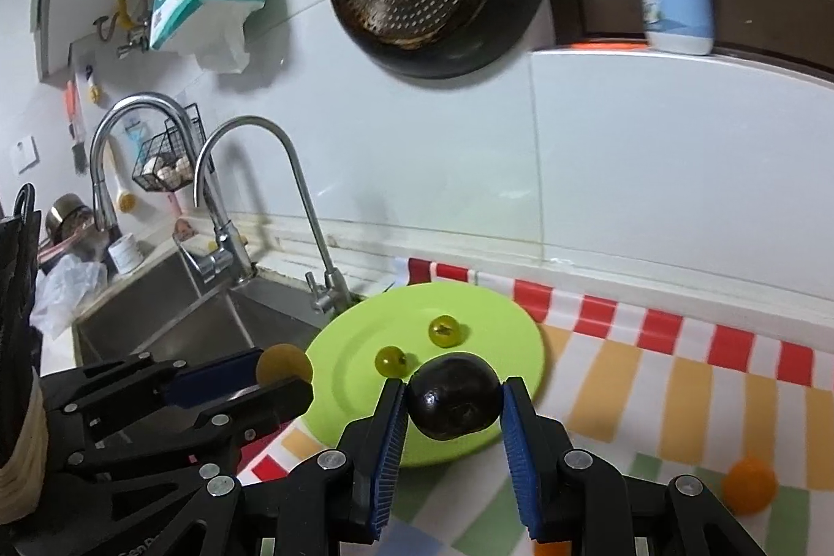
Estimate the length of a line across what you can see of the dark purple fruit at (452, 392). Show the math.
Real size: about 2.7 cm
Opposite edges: (442, 354), (465, 435)
Size in the image = sqrt((465 - 442)^2 + (435 - 354)^2) = 84 px
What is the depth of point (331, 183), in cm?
48.6
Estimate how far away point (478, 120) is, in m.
0.330
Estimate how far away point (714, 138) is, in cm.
22.7
